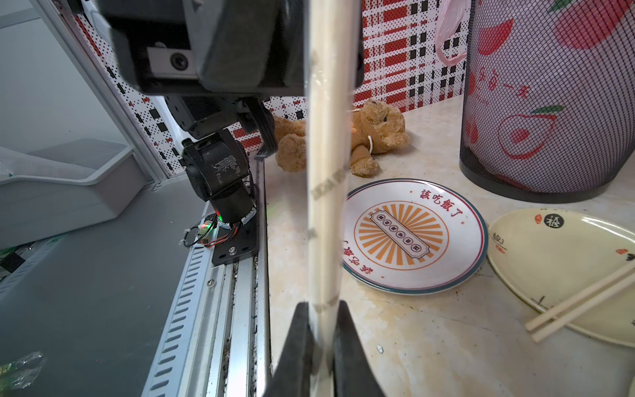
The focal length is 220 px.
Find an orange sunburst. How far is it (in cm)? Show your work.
Location: (412, 237)
Opposite edges: (354, 235), (447, 235)
Apparent span = 447 − 354 = 93 px
Physical span ≈ 12.3 cm
Depth = focal length × physical span / apparent span = 220 × 12.3 / 93 = 29.1 cm
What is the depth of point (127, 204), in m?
0.551
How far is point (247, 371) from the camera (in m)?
0.225
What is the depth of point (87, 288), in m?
0.361
